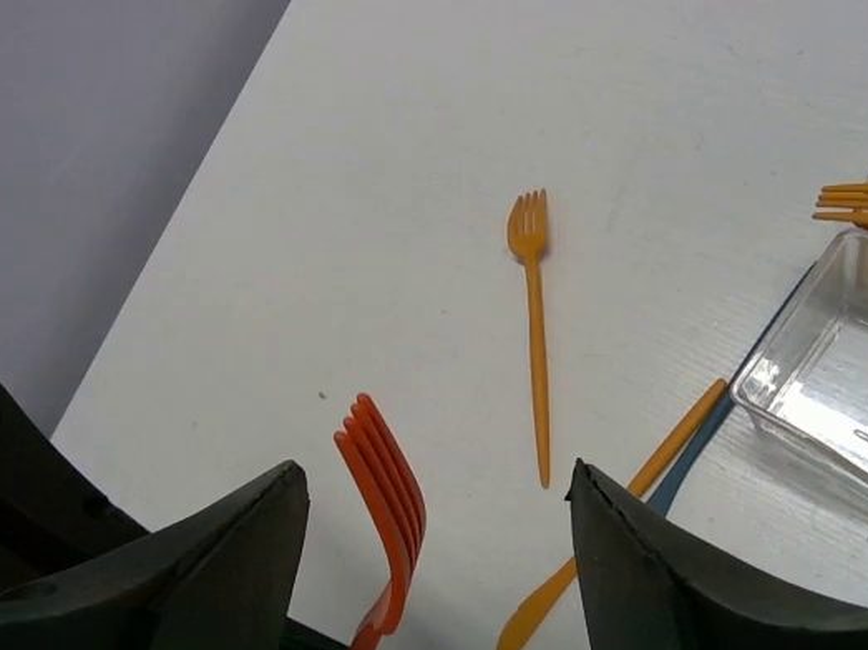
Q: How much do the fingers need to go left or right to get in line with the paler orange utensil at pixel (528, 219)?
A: 0.042 meters right
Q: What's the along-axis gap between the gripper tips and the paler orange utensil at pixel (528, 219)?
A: about 0.245 meters
